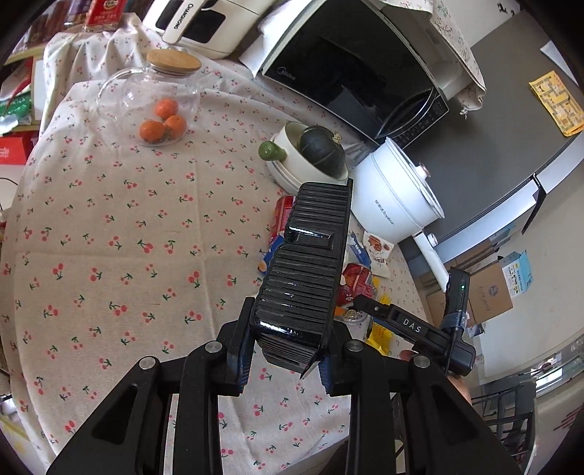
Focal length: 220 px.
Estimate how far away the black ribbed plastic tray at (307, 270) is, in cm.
9.2
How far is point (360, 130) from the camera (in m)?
0.48
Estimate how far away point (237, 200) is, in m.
0.32
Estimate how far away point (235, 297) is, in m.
0.24
